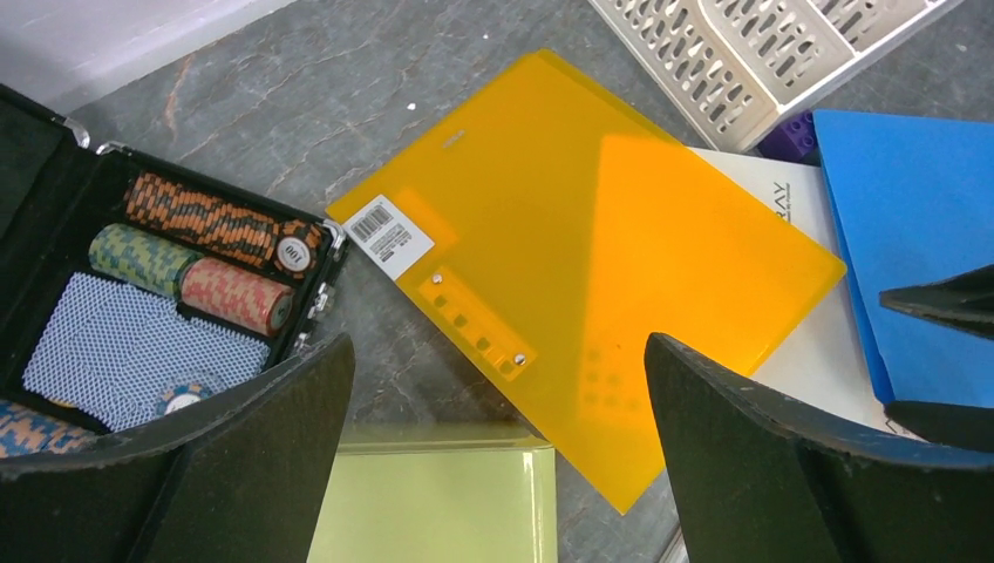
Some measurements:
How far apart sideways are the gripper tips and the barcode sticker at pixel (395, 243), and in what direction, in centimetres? Estimate: 8.1 centimetres left.
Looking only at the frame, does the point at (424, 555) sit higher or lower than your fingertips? The point at (424, 555) is lower in the frame.
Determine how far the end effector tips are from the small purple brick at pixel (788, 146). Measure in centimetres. Distance is 38.8 centimetres.
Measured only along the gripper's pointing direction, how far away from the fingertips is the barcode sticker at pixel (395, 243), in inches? 7.5 inches in the pointing direction.
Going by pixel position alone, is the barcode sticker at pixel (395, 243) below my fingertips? No.
